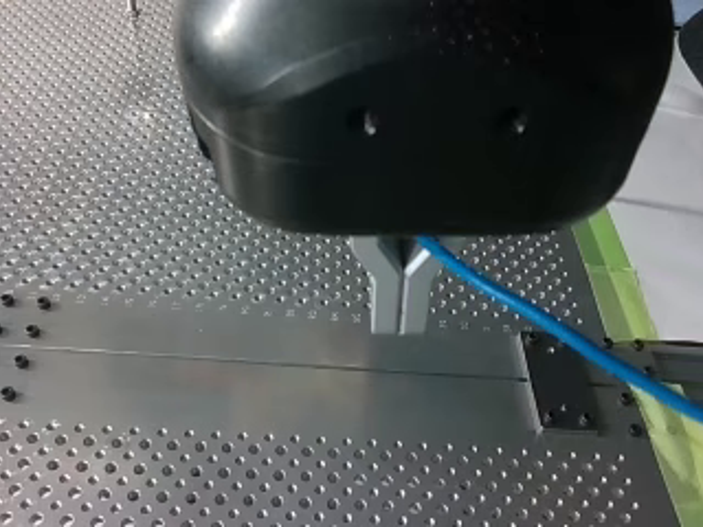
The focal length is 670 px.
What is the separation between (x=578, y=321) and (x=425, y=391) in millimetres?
178

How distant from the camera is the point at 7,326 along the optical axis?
549mm

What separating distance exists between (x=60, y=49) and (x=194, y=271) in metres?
0.414

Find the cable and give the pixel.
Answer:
(556, 332)

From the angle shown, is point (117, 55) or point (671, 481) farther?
point (117, 55)

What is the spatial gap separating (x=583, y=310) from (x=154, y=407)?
0.400 m

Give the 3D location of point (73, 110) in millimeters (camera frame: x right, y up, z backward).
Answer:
(-312, 171, -758)

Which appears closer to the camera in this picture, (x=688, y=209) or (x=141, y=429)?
(x=141, y=429)

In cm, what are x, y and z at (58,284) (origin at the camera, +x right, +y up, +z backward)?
(-25.6, -1.8, -58.4)

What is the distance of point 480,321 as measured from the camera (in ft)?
2.012

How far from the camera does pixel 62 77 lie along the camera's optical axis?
2.624ft

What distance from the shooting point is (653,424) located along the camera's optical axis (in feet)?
1.822

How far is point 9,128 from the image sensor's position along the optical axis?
72.4cm

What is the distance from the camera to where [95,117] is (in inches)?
29.68

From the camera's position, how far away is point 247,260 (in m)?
0.632

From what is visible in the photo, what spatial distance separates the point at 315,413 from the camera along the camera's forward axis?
52.6 cm

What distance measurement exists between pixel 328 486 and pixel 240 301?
0.189 m
